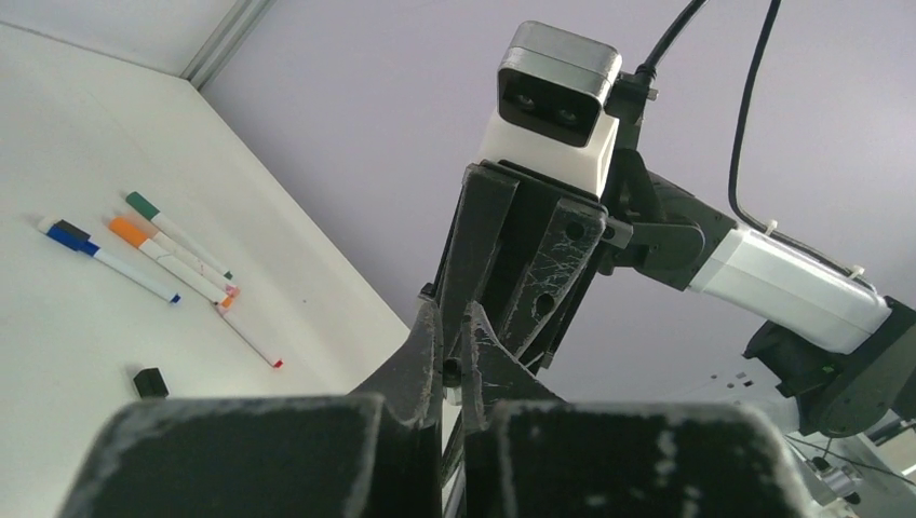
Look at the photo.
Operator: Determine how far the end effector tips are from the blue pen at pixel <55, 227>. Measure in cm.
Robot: About 37.5 cm.
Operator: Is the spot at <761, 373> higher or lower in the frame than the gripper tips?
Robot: Lower.
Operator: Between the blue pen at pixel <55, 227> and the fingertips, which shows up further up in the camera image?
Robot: The blue pen at pixel <55, 227>.
